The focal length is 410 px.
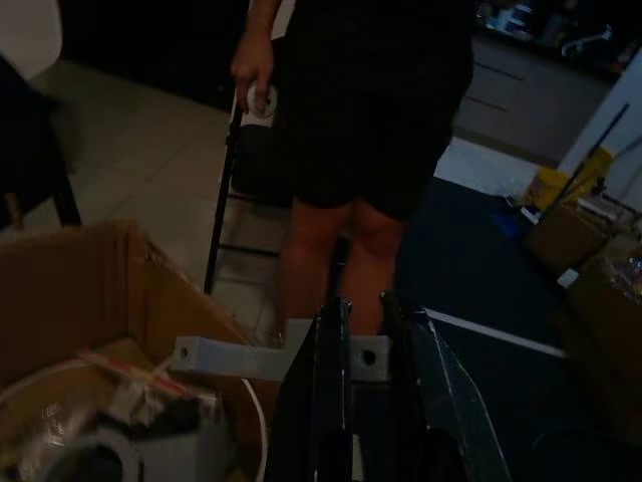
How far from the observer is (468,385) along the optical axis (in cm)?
7.4

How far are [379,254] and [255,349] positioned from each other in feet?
2.37

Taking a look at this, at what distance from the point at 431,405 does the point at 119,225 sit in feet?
1.40

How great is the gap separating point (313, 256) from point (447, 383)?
2.325 feet

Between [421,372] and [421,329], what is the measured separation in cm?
1.3

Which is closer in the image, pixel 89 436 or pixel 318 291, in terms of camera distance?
pixel 89 436

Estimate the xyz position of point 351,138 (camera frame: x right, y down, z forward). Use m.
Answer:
(0.039, -0.159, 0.637)

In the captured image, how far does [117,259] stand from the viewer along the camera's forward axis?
1.440ft

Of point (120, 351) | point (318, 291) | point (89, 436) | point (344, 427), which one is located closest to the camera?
point (344, 427)

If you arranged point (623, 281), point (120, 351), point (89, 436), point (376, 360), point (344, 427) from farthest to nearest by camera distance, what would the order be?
1. point (623, 281)
2. point (120, 351)
3. point (89, 436)
4. point (376, 360)
5. point (344, 427)

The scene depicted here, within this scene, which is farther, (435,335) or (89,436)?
(89,436)

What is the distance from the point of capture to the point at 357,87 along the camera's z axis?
59.8cm

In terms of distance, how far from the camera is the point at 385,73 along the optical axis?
1.954ft

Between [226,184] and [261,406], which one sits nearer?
[261,406]

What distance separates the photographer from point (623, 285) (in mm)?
1128

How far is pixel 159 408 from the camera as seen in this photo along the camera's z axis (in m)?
0.37

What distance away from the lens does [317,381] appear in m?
0.08

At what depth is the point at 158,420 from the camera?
35.0cm

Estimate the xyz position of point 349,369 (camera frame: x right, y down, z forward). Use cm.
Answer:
(0.4, 2.5, 7.9)

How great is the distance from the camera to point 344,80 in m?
0.59

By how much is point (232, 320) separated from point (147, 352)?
0.592 feet

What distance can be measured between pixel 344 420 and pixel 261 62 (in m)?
0.68

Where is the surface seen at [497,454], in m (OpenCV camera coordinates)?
(0.026, 0.033, 0.063)
